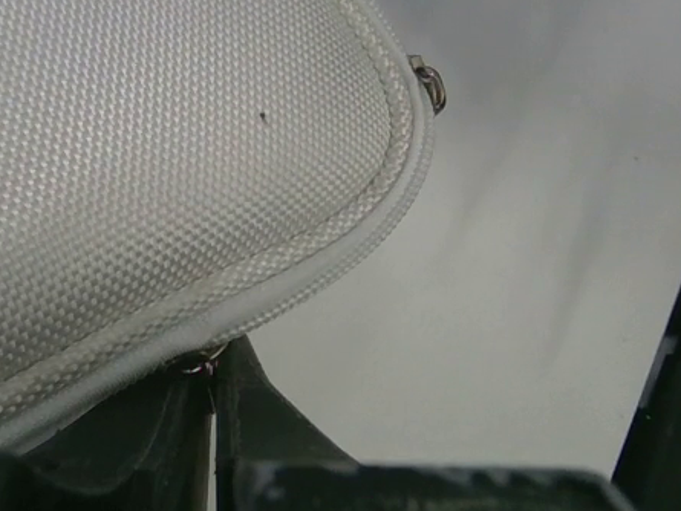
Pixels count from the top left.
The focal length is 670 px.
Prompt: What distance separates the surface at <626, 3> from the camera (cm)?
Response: 36.5 cm

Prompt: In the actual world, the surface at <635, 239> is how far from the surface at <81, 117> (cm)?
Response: 27.2 cm

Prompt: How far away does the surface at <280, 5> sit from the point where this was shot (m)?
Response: 0.152 m

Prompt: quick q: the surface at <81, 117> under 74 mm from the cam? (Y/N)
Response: N

